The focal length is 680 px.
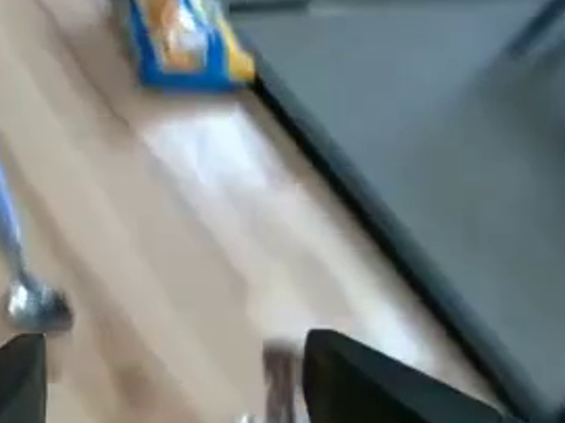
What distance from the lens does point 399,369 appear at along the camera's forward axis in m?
0.09

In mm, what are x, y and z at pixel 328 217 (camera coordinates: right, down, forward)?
(33, 5, 543)

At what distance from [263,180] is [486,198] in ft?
6.46

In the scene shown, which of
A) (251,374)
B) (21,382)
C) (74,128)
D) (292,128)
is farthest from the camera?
(292,128)

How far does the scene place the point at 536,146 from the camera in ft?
9.03

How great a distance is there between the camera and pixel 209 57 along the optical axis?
53.2 centimetres

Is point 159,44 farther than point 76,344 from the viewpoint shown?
Yes

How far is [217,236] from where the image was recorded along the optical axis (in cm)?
47.5

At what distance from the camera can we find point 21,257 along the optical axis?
0.38 m

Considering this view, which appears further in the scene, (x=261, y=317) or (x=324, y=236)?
(x=324, y=236)

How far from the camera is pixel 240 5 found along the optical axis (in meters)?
2.40

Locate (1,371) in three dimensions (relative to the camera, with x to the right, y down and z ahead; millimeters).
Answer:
(-36, 21, 82)

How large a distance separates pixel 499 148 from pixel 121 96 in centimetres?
227.9

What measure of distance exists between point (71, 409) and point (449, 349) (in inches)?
11.22

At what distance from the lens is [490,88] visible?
9.443ft

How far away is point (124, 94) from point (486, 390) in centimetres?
33.6

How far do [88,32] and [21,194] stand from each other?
183mm

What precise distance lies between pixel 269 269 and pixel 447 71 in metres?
2.45

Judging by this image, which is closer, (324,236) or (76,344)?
(76,344)

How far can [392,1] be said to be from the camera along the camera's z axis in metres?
2.95

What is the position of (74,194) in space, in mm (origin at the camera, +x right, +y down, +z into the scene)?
(-136, -12, 432)

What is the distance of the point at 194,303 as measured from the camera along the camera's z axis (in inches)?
16.97

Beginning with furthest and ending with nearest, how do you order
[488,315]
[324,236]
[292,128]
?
[488,315], [292,128], [324,236]
